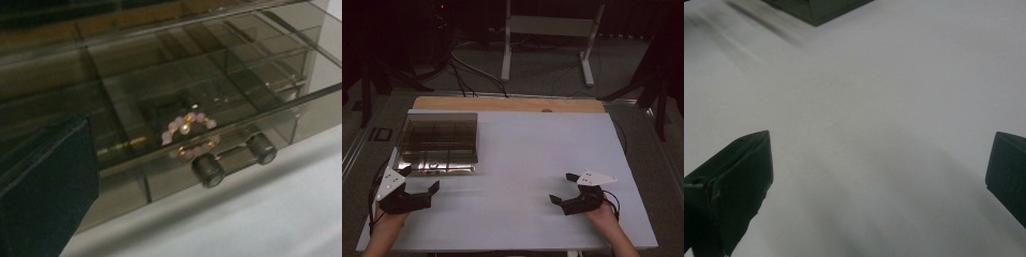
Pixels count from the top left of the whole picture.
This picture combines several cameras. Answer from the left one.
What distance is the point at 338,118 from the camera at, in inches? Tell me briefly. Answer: Relative to the camera, the point at 338,118 sits at a depth of 6.2 inches.
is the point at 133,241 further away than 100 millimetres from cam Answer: Yes.
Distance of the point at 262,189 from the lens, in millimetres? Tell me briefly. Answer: The distance between the lens and the point at 262,189 is 217 millimetres.
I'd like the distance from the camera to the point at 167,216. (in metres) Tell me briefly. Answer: Relative to the camera, the point at 167,216 sits at a depth of 0.211 metres.
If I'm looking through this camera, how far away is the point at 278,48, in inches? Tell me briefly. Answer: From where the picture was taken, the point at 278,48 is about 8.4 inches away.
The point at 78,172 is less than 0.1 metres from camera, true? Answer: Yes.
